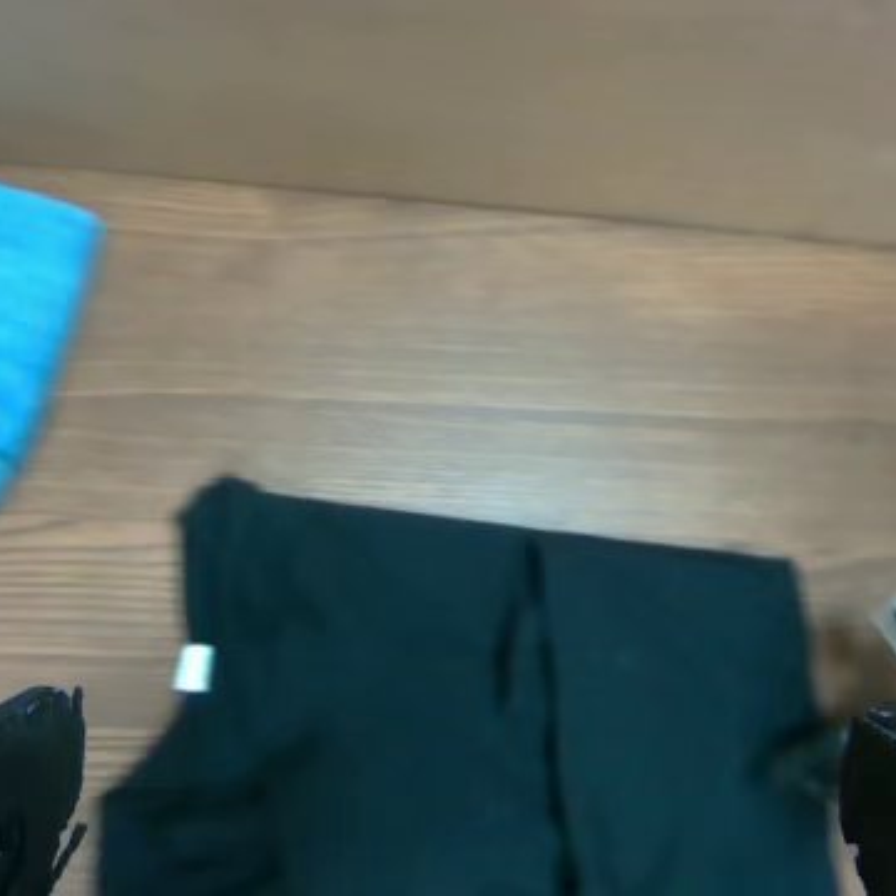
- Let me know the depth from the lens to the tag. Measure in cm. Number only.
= 47.6
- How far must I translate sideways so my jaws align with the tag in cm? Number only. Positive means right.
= -16.3
